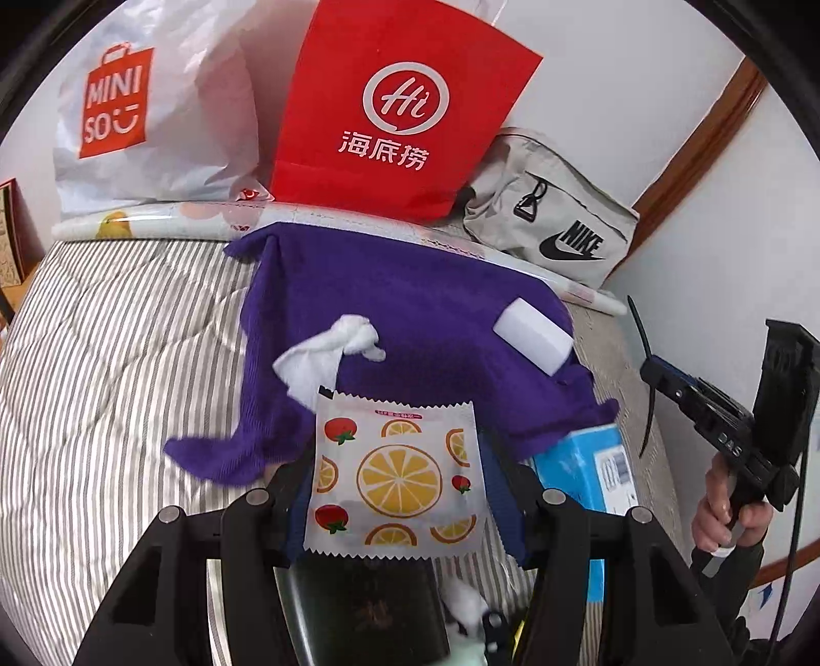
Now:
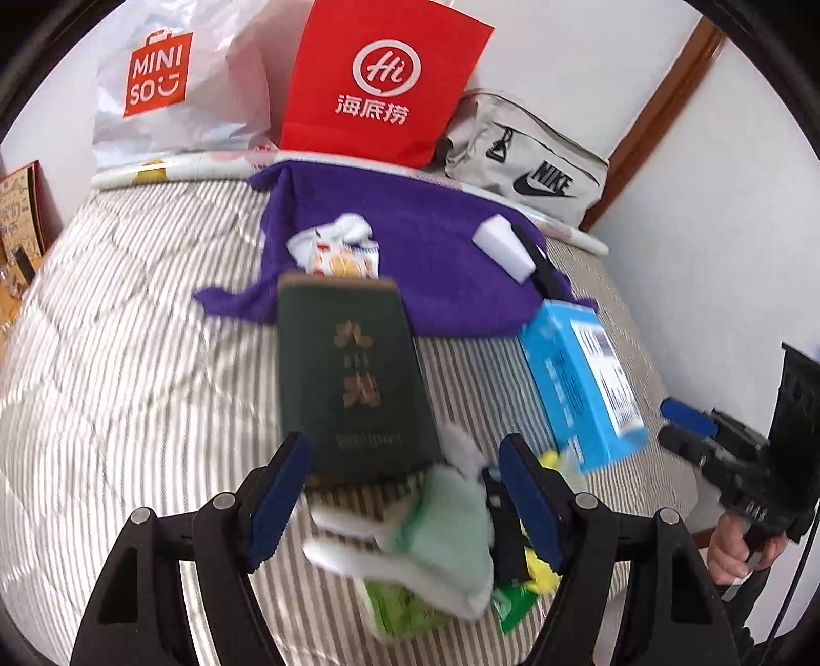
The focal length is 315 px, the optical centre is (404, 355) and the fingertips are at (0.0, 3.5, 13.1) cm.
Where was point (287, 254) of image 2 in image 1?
[274, 378]
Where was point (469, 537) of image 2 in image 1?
out of view
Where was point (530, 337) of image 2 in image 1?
[548, 464]
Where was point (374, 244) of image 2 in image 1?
[380, 352]
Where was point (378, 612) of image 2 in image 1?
out of view
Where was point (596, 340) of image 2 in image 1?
[615, 468]
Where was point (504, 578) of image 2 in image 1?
out of view
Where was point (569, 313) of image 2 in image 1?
[593, 442]
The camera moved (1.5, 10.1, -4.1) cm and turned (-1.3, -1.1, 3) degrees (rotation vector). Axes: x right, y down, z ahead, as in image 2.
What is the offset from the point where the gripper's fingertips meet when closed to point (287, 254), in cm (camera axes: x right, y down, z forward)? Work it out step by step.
Match in image 1: (274, 378)
Lens distortion: too large to triangulate
Depth ~ 23.1 cm
Right of the camera ~ -9.4 cm
Down from the camera ~ -8.1 cm
From the fingertips = (right, down, depth) - fingertips = (-9.4, -8.1, 23.1) - (0.0, 3.5, 13.1) = (-9.4, -11.6, 10.0) cm
Between the fingers? no
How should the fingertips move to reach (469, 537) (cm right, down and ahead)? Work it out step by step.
Match in image 1: out of view, so can't triangulate
Depth ~ 15.7 cm
Right of the camera ~ 3.7 cm
Down from the camera ~ 10.4 cm
From the fingertips = (right, down, depth) - fingertips = (3.7, 10.4, 15.7) - (0.0, 3.5, 13.1) = (3.7, 6.9, 2.6) cm
Between the fingers? no
